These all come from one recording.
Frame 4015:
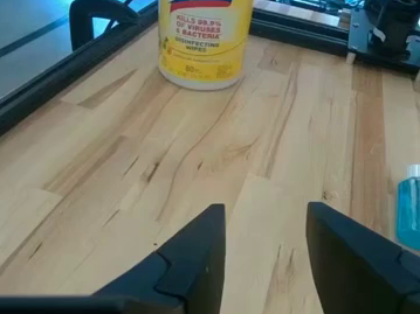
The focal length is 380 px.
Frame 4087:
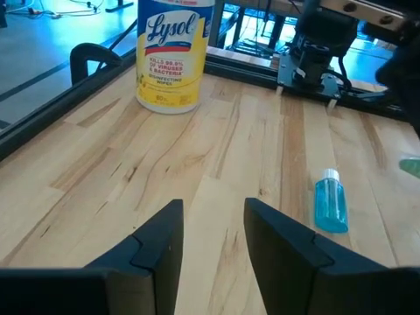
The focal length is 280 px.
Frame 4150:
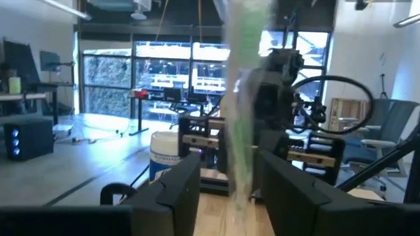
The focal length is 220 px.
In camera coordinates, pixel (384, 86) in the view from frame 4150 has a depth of 3845 mm.
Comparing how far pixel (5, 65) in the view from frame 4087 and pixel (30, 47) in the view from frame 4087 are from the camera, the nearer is pixel (5, 65) in the view from frame 4087.
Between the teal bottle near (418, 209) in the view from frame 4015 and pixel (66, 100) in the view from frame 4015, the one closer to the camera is the teal bottle near (418, 209) in the view from frame 4015.
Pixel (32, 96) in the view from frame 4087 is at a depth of 2060 mm.
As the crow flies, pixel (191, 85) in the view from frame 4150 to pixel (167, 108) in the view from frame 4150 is 726 mm.
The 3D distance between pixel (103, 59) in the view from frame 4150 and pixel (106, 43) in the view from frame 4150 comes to 347 mm.
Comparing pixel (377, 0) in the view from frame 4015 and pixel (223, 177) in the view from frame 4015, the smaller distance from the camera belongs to pixel (223, 177) in the view from frame 4015.
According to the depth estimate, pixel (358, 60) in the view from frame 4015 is 570 mm from the camera.
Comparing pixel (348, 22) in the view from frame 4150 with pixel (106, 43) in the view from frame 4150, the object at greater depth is pixel (106, 43) in the view from frame 4150.
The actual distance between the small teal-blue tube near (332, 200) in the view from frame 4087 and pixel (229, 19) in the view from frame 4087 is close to 2414 mm.
